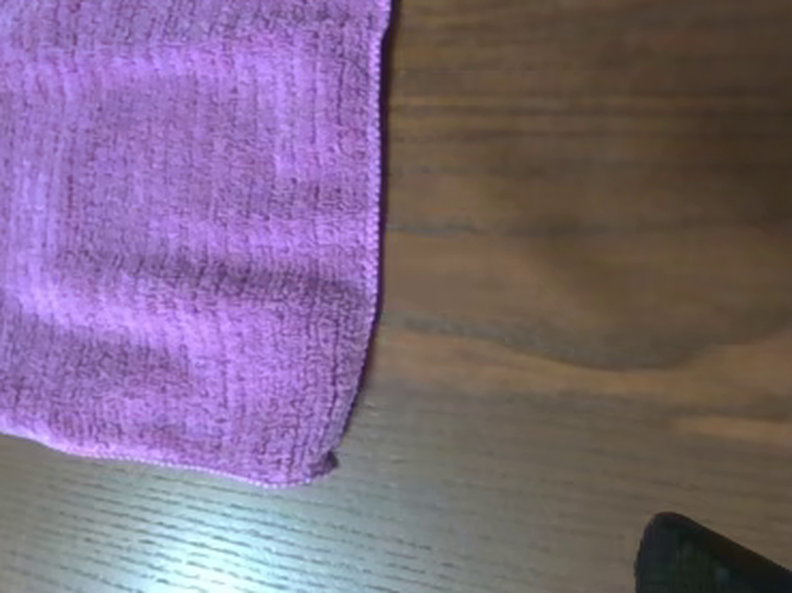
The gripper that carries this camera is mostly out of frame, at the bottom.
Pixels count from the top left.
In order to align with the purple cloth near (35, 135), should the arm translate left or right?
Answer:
Easy: left.
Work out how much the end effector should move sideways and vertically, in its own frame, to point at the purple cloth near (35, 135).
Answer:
It's 9.4 cm to the left and 2.7 cm up.
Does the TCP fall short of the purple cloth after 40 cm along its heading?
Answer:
No.
